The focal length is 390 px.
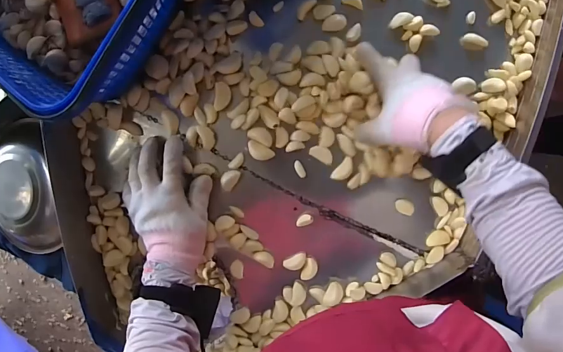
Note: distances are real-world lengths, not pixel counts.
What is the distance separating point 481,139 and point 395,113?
0.333 feet

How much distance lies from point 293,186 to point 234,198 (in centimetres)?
7.5

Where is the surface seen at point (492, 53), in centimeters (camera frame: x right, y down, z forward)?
(30.1, -16.9, 47.5)

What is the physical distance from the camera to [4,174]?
0.442m

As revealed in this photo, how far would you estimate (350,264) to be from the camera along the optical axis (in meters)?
0.521

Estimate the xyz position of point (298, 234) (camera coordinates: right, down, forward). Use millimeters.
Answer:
(22, 75, 495)

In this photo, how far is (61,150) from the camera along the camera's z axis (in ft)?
1.441

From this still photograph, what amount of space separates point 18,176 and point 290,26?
0.425 metres

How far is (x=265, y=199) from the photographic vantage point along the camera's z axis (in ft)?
1.594

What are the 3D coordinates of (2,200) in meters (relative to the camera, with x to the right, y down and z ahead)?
(-0.398, 0.047, 0.450)

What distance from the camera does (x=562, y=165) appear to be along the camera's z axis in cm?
130.7

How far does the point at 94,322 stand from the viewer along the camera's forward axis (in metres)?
0.456

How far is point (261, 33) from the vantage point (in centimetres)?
47.2

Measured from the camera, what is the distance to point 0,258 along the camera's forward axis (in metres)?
1.316

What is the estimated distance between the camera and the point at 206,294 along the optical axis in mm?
480
